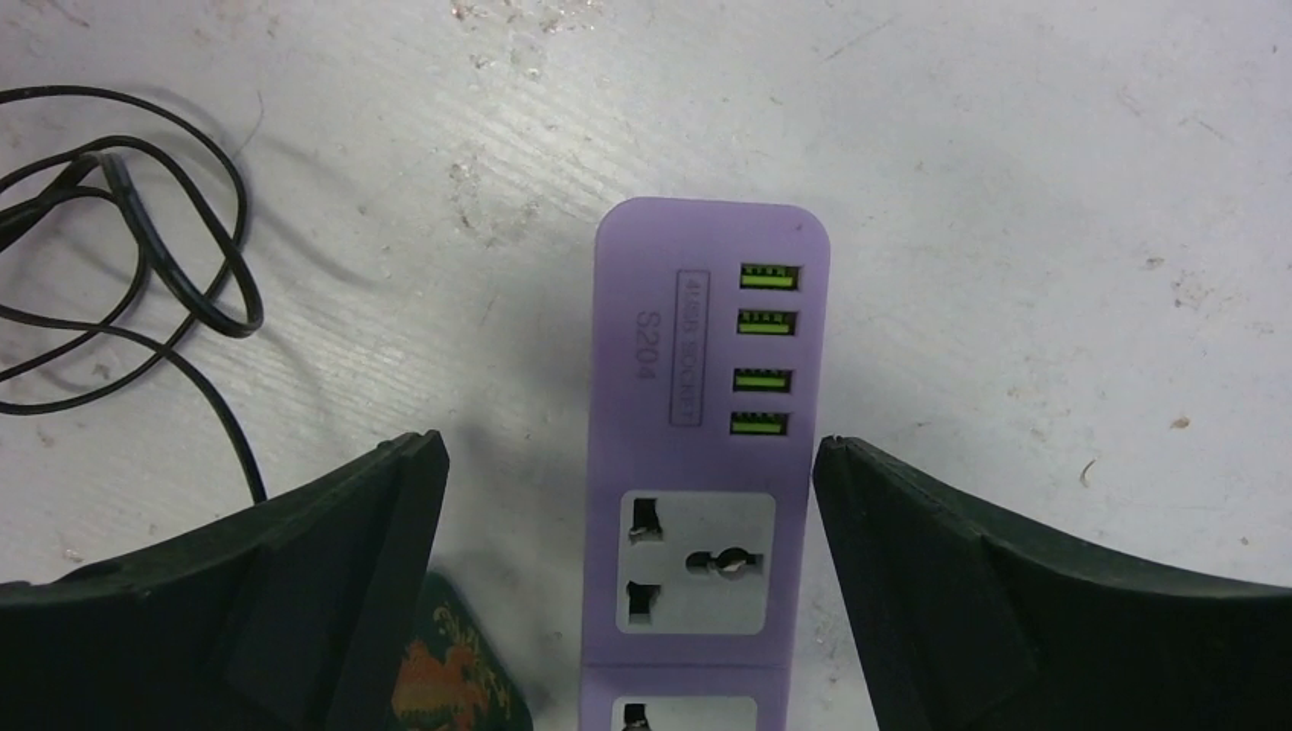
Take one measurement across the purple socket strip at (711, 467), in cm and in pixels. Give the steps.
Actual span: about 4.9 cm
Edge pixels: (586, 463), (812, 471)
Apparent span = sqrt((812 - 586)^2 + (471 - 463)^2) = 226 px
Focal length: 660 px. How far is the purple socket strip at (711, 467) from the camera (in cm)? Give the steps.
Distance = focal length * actual span / apparent span = 660 * 4.9 / 226 = 14.3 cm
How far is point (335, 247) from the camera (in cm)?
15.8
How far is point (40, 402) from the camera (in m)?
0.160
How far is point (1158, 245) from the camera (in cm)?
17.1
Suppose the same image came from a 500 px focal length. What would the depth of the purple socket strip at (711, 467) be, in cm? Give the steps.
Distance = focal length * actual span / apparent span = 500 * 4.9 / 226 = 10.8 cm
